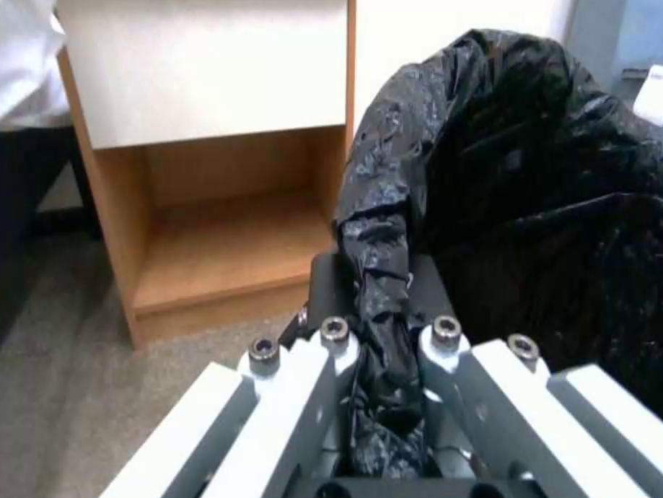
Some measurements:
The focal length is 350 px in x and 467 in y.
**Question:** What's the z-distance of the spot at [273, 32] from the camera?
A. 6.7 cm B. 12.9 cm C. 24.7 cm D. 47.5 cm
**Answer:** D. 47.5 cm

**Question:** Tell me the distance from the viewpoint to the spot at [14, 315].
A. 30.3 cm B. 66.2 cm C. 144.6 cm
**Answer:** B. 66.2 cm

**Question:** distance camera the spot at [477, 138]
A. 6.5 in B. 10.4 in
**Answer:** A. 6.5 in

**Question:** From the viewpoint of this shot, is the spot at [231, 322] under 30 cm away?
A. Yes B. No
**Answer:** B. No

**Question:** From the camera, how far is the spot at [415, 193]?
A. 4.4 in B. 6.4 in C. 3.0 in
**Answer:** A. 4.4 in

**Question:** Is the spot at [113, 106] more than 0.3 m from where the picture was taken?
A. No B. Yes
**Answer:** B. Yes

